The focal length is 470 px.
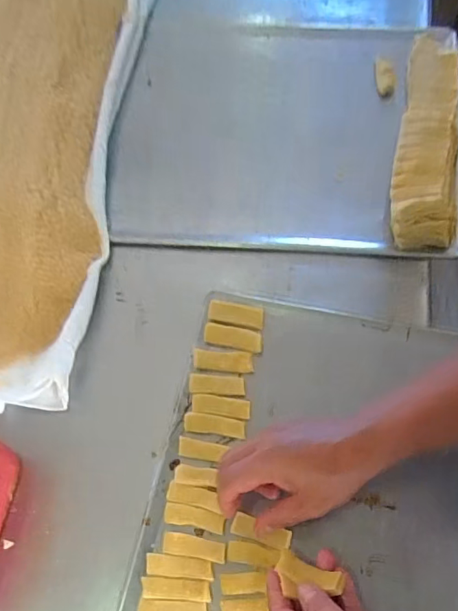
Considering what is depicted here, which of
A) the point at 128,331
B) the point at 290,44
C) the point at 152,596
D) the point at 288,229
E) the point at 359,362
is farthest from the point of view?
the point at 290,44

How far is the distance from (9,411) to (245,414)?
8.91 inches

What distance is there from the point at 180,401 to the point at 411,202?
0.310 m

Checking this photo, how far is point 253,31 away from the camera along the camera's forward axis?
77.2cm

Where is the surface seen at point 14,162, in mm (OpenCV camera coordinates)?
(-221, -127, 618)

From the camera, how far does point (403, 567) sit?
0.351 metres

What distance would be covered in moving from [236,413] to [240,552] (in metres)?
0.133

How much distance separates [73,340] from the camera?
500 millimetres

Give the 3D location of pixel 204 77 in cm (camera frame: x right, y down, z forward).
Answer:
(-2.0, -25.3, 73.4)

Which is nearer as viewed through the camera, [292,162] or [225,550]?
[225,550]

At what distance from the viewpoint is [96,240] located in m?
0.574

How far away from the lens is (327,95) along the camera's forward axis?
0.684 metres

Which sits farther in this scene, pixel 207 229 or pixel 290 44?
pixel 290 44

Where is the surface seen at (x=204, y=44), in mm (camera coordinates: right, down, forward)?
(-20, -297, 763)

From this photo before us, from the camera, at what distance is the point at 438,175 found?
1.805ft

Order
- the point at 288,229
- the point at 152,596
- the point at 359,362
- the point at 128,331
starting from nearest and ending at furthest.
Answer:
the point at 152,596
the point at 359,362
the point at 128,331
the point at 288,229

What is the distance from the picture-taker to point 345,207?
593 mm

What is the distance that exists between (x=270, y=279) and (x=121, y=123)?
277 millimetres

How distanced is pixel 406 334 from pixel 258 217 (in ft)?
0.714

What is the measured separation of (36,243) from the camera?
1.803 ft

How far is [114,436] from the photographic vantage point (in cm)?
46.1

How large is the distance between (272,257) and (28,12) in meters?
0.460

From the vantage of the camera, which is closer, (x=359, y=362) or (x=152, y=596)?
(x=152, y=596)
